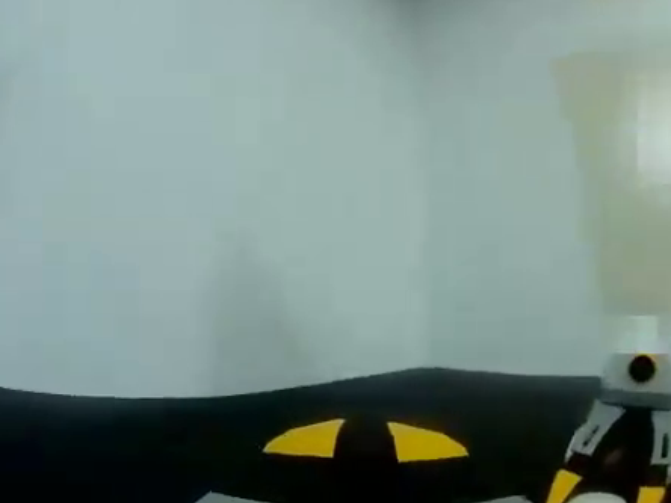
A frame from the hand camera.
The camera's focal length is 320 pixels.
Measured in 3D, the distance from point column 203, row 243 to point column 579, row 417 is 26.2 in.
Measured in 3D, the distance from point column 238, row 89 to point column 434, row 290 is 30.0 in.
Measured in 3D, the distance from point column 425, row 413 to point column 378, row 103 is 32.8 in.
